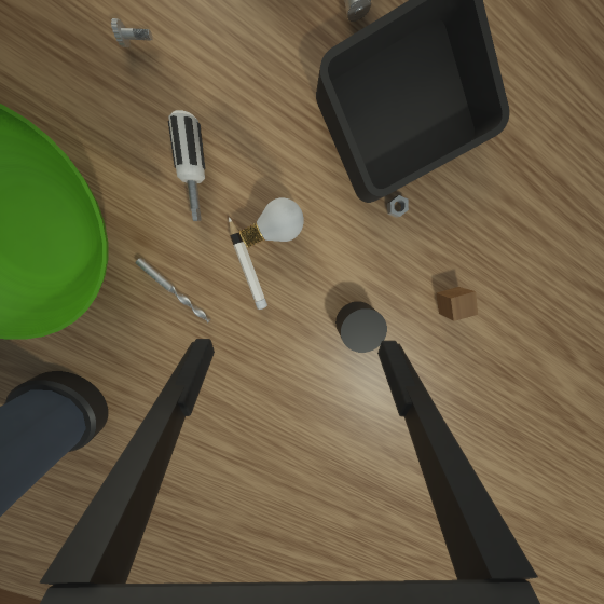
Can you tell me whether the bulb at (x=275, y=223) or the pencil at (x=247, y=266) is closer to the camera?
bulb

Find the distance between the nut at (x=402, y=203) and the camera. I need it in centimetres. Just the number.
21.6

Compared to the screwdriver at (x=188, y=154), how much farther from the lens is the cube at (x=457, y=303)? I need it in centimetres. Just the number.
3.7

